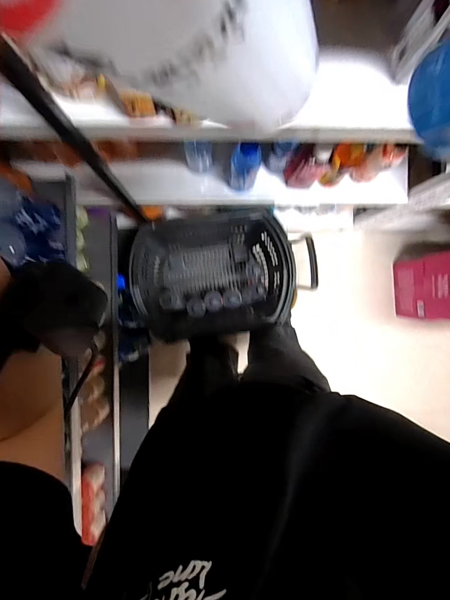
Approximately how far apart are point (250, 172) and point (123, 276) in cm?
48.0

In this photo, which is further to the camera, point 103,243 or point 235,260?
point 235,260

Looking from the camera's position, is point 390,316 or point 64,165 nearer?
point 64,165

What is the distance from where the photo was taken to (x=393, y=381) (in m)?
1.517

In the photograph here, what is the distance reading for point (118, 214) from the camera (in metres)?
0.942

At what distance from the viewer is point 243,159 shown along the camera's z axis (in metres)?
0.743

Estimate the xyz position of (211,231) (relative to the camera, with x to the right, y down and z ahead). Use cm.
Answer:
(-5.2, -26.3, 125.4)

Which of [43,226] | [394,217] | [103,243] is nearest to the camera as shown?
[43,226]

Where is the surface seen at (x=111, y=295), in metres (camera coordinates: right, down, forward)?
(-0.327, -0.013, 0.943)

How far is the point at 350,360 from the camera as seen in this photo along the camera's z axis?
1.625 m

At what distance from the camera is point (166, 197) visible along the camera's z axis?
3.216ft

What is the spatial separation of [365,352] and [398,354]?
14.8 centimetres

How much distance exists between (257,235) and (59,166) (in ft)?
2.035

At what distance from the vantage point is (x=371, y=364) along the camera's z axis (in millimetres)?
1557

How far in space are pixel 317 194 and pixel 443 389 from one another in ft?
3.464

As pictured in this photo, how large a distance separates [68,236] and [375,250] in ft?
4.109

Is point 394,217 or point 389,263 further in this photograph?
point 389,263

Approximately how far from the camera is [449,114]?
0.170m

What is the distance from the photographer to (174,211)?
125.9 cm

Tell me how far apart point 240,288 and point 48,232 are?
0.818 metres

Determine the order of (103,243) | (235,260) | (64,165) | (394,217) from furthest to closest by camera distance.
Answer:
1. (235,260)
2. (394,217)
3. (103,243)
4. (64,165)

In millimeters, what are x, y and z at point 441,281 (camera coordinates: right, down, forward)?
(742, -63, 1123)

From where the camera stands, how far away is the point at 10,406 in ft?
0.667
